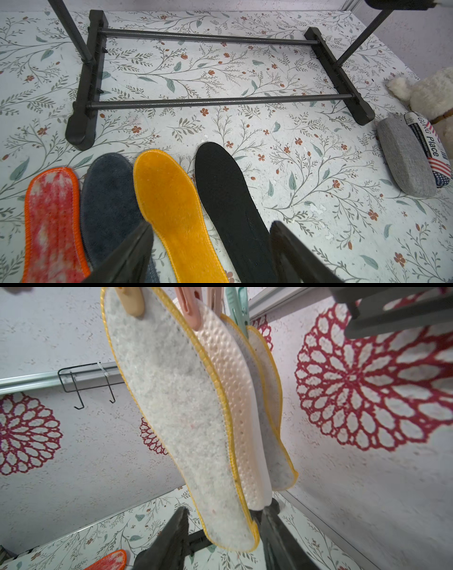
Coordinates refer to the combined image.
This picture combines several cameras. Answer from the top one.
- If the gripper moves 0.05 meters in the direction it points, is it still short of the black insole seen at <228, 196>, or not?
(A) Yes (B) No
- A
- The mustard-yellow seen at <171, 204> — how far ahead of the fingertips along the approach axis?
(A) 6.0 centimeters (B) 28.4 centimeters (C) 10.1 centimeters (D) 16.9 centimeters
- C
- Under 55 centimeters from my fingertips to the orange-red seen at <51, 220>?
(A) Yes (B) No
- A
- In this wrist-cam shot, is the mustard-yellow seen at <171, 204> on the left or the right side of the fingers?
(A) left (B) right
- A
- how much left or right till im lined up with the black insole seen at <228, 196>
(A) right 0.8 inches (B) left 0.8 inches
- A
